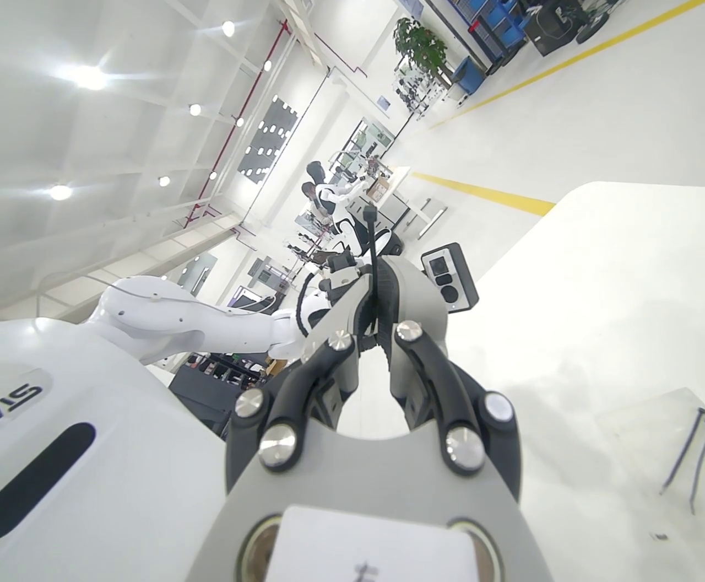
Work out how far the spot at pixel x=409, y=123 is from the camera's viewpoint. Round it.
roughly 6.21 m
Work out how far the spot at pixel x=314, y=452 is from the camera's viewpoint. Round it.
roughly 0.06 m
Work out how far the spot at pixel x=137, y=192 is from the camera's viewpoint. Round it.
roughly 4.76 m
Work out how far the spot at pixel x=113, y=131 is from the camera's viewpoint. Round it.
roughly 3.88 m
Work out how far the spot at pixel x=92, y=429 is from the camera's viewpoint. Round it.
roughly 0.22 m
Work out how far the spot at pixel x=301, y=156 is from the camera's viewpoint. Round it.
roughly 6.42 m
